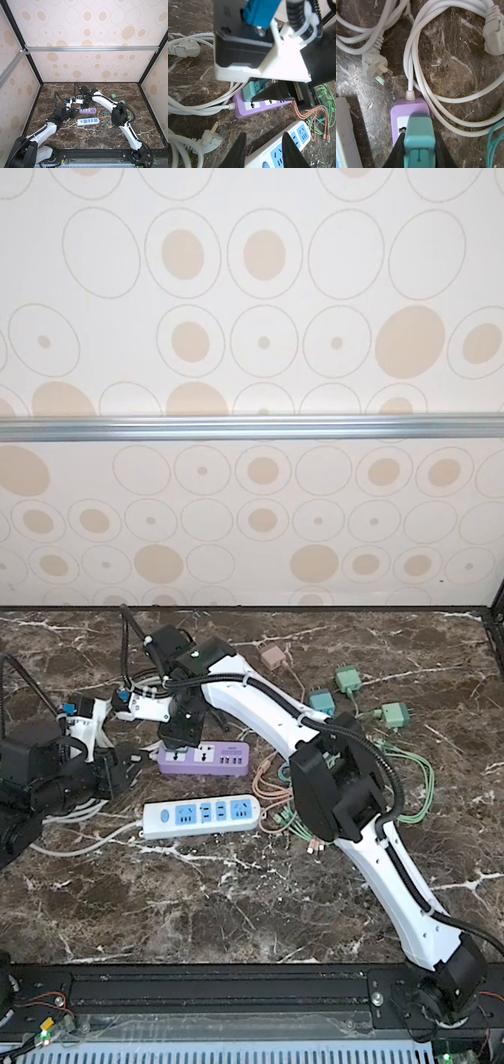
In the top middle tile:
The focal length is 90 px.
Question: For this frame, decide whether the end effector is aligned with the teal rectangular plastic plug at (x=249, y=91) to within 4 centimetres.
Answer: Yes

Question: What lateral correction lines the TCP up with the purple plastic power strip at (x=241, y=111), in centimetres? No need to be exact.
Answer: Left by 4 centimetres

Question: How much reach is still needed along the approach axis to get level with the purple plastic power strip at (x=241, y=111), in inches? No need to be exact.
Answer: ~3 inches

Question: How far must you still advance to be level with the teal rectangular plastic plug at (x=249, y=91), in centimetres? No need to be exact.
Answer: ~8 centimetres

